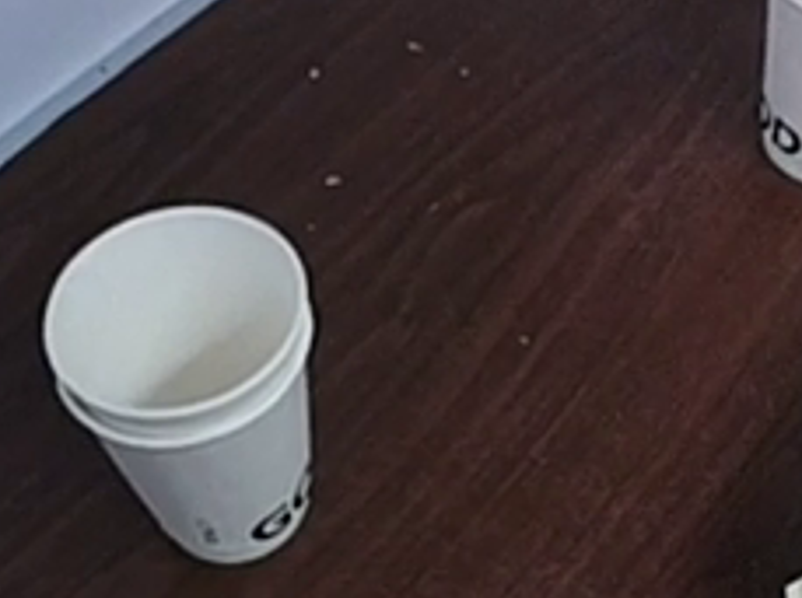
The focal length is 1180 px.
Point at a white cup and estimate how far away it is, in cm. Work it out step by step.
Location: (180, 326)
Edge pixels: (178, 208), (178, 543)
Size in the image = 543 − 208 = 335 px
True size ≈ 12.8 cm
Depth = focal length × true size / size in the image = 1180 × 12.8 / 335 = 45.1 cm
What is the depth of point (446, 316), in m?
0.523
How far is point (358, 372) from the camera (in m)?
0.512
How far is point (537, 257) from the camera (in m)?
0.535
